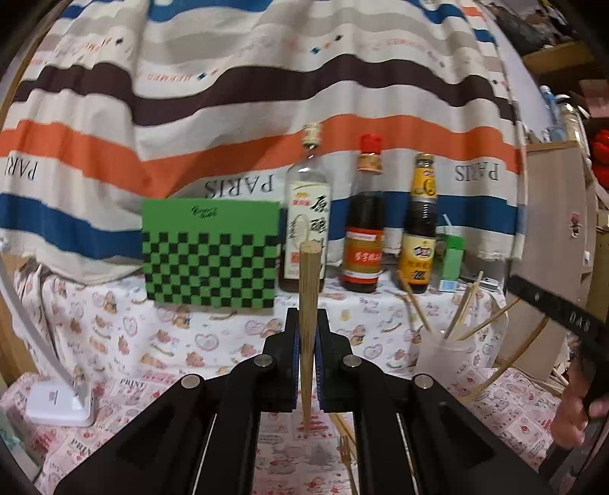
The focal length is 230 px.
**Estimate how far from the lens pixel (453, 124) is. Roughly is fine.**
15 inches

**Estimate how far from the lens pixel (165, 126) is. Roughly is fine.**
11 inches

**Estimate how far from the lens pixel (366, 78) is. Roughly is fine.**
13 inches

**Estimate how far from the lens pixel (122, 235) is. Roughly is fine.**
11 inches

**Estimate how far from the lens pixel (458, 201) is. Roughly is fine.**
16 inches

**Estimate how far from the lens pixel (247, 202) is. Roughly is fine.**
10 inches

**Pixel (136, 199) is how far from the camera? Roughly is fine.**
11 inches

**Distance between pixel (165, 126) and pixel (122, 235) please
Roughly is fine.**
7 inches

